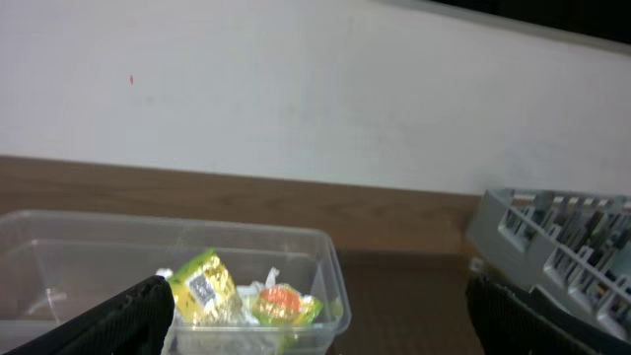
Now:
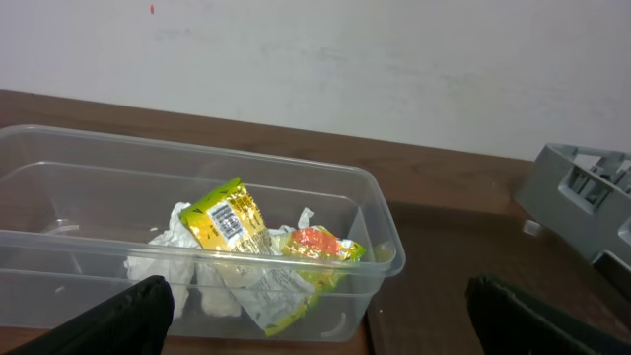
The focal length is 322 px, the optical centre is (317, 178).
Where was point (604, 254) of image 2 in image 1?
[535, 288]
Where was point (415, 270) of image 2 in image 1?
[372, 314]
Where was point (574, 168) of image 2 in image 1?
[508, 211]
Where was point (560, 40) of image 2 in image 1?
[495, 95]
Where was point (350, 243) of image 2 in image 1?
[310, 298]
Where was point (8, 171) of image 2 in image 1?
[4, 254]
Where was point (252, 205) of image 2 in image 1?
[224, 272]
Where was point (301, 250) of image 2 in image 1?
[268, 307]
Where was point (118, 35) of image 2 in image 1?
[100, 102]
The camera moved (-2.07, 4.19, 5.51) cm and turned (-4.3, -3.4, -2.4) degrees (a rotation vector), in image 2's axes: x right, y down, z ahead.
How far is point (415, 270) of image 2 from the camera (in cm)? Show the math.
Match in image 1: (372, 314)
Lens distortion: small
Corrected for the turn = (372, 314) rotated by (4.3, 3.4, 2.4) degrees = (385, 290)
Parallax in x = 385 − 415 = -30 px
Pixels from centre = 385 − 317 = 68 px
Depth = (focal length × move right − pixels from centre × move ahead) ÷ parallax = (322 × (-2.07) − 68 × 5.51) ÷ (-30) = (-666.54 − 374.68) ÷ (-30) = -1041.22 ÷ (-30) = 34.7 cm
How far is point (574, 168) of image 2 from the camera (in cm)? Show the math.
Match in image 1: (508, 211)
Lens distortion: small
Corrected for the turn = (508, 211) rotated by (4.3, 3.4, 2.4) degrees = (532, 196)
Parallax in x = 532 − 574 = -42 px
Pixels from centre = 532 − 317 = 215 px
Depth = (focal length × move right − pixels from centre × move ahead) ÷ parallax = (322 × (-2.07) − 215 × 5.51) ÷ (-42) = (-666.54 − 1184.65) ÷ (-42) = -1851.19 ÷ (-42) = 44.1 cm
